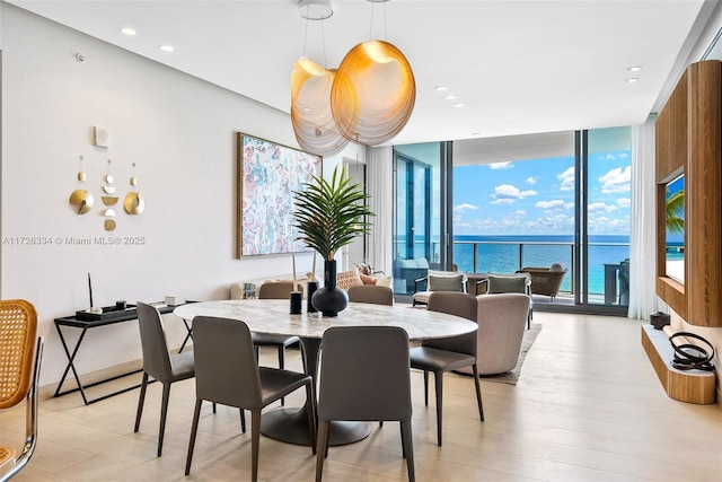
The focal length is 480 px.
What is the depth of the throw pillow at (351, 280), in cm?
646.5
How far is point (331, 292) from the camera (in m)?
2.971
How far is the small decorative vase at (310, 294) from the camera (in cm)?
318.2
